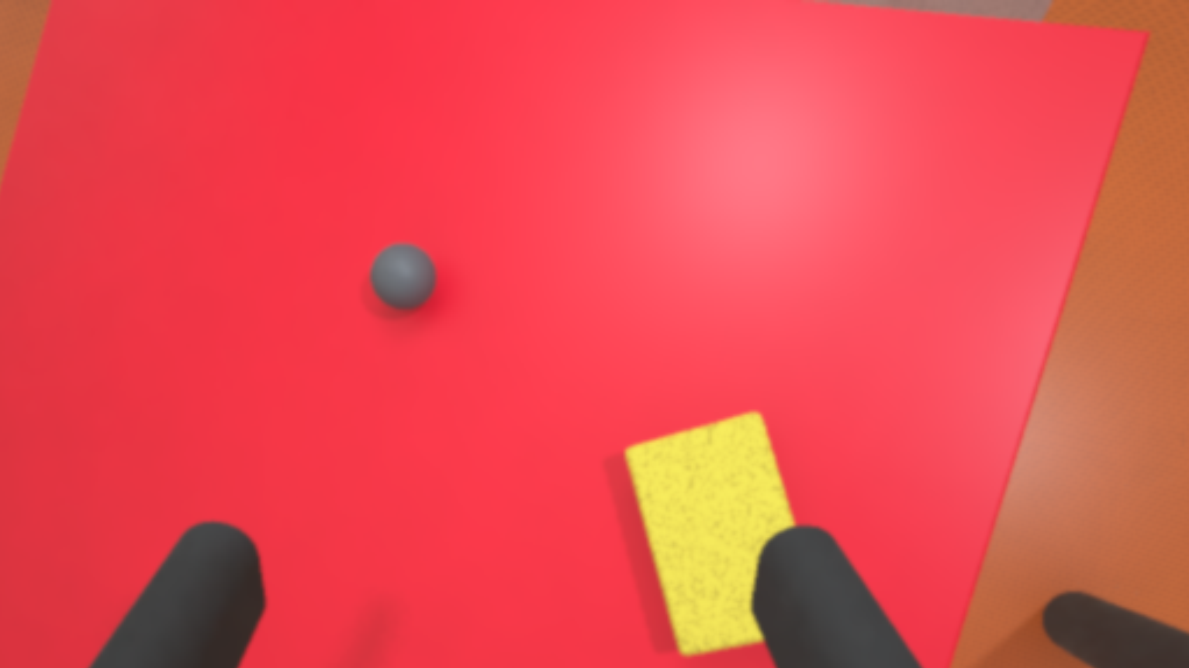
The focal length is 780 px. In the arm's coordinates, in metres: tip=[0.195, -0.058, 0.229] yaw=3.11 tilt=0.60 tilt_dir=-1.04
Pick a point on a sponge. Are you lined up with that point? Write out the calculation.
Sponge: pixel (710, 524)
Spot straight below the gripper: (708, 509)
Error right in the image: about 0.001 m
Error up in the image: about -0.008 m
Image right, in the arm's axes = (cos(yaw), sin(yaw)) = (cos(3.11), sin(3.11)) = (-1.000, 0.032)
Image up, in the arm's axes = (-sin(yaw), cos(yaw)) = (-0.032, -1.000)
Move = error right * image right + error up * image up = 0.001 * (-1.000, 0.032) + (-0.008) * (-0.032, -1.000) = (-0.001, 0.008) m
Target = tip + move = (0.195, -0.058) + (-0.001, 0.008) = (0.194, -0.050) m
Length of the move = sqrt((-0.001)^2 + 0.008^2) = 0.008 m
Lined up (within 0.02 m)? 0.008 < 0.02, so yes
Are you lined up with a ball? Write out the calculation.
Ball: pixel (403, 275)
Spot straight below the gripper: (708, 509)
Error right in the image: about -0.169 m
Error up in the image: about 0.131 m
Image right, in the arm's axes = (cos(yaw), sin(yaw)) = (cos(3.11), sin(3.11)) = (-1.000, 0.032)
Image up, in the arm's axes = (-sin(yaw), cos(yaw)) = (-0.032, -1.000)
Move = error right * image right + error up * image up = -0.169 * (-1.000, 0.032) + 0.131 * (-0.032, -1.000) = (0.165, -0.136) m
Target = tip + move = (0.195, -0.058) + (0.165, -0.136) = (0.360, -0.194) m
Length of the move = sqrt(0.165^2 + (-0.136)^2) = 0.214 m
Lined up (within 0.02 m)? 0.214 >= 0.02, so no
